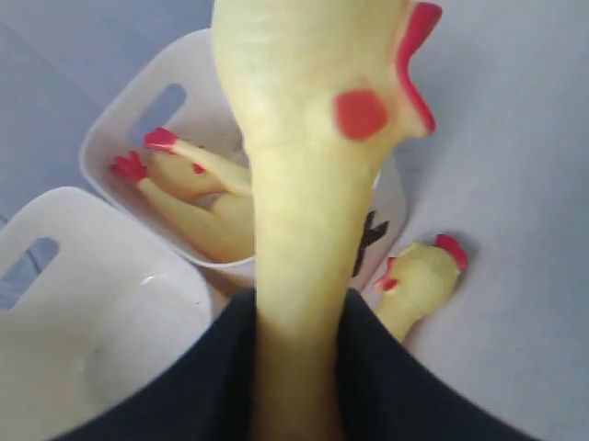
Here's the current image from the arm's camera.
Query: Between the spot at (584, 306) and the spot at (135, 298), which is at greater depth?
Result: spot at (135, 298)
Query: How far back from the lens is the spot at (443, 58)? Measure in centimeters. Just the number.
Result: 48.5
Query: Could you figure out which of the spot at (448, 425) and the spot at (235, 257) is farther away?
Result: spot at (235, 257)
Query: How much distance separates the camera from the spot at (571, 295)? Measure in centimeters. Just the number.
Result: 31.9
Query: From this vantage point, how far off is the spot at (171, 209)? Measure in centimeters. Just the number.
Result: 39.0
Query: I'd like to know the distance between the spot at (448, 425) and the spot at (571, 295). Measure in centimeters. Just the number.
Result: 31.2
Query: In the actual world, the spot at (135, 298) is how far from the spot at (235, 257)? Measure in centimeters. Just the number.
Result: 18.3
